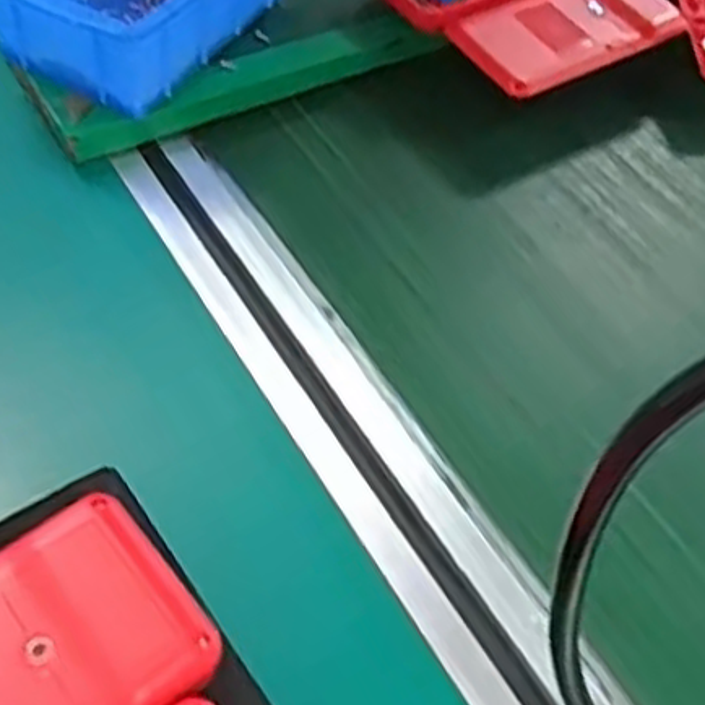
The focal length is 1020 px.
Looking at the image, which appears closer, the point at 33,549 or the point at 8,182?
the point at 33,549

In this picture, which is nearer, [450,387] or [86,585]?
[86,585]

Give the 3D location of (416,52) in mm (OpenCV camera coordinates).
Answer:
(34, -158, 528)

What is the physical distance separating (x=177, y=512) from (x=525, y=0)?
1.766 feet

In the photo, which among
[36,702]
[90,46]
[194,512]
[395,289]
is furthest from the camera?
[194,512]

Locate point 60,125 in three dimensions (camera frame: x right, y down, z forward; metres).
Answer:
(-0.133, -0.103, 0.455)

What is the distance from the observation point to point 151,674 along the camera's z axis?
274mm

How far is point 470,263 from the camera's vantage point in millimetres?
515

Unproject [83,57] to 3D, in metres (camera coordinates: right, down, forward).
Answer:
(-0.123, -0.135, 0.454)

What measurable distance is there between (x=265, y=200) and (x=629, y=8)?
0.218 metres

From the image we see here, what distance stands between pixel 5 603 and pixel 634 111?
0.391 m

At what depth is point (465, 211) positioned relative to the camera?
0.508 meters

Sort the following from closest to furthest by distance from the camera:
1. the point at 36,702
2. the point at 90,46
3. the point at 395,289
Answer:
the point at 36,702 → the point at 90,46 → the point at 395,289

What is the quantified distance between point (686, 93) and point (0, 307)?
1.770 feet

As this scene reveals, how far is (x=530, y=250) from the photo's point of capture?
511 mm

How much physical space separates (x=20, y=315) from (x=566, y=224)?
0.483m

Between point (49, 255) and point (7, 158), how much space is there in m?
0.082

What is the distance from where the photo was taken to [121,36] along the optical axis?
42.9cm

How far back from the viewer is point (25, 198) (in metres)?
0.749

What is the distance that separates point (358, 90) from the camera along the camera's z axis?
0.507 metres

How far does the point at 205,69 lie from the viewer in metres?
0.486

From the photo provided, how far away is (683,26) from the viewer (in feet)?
1.728

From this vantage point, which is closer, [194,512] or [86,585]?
[86,585]
